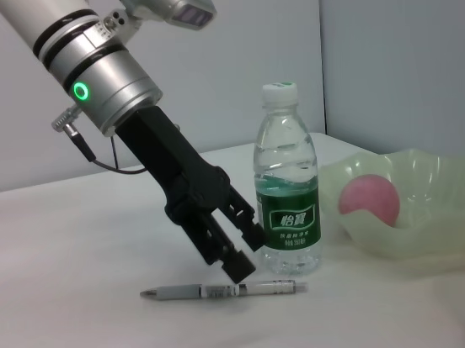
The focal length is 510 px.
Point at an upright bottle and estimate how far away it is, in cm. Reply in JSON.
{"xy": [286, 188], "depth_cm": 45.8}
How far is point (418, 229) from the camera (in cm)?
46.3
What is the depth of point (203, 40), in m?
0.89
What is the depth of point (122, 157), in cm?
88.9
